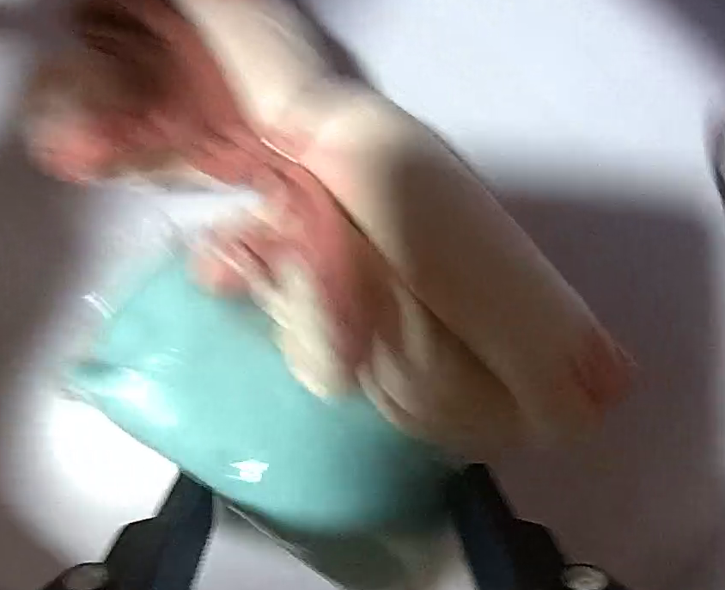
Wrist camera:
1. The teal packet @ <250, 422> to the point at <82, 98>, how far (centimetres)? Reply in plain English.
The straight-line distance between the teal packet @ <250, 422> and the point at <82, 98> is 7.7 cm.
2. Say the depth of the teal packet @ <250, 422>. I need it in centimetres. Reply in plain English.
The depth of the teal packet @ <250, 422> is 9.2 cm.
3. What's the depth of the point at <694, 328> in this frame (centimetres)? Reply in plain English.
The camera's distance to the point at <694, 328> comes out to 11.5 cm.
4. what is distance of the point at <82, 98> to the camera
I need it in centimetres. Reply in plain English.
The point at <82, 98> appears at a camera distance of 9.6 cm.
5. What distance separates the point at <18, 372> from the camera (centimetres)? Reply in plain English.
The distance from the camera to the point at <18, 372> is 10.5 cm.
6. Compute the depth of the point at <490, 159> in camera coordinates. I need it in centimetres. Reply in plain English.
The point at <490, 159> sits 11.4 cm from the camera.
7. The point at <605, 290> — depth (centimetres)? Reply in plain English.
The point at <605, 290> has a depth from the camera of 11.4 cm.
8. Please verify whether the lens is less than 4 cm from the point at <374, 358>.
No.
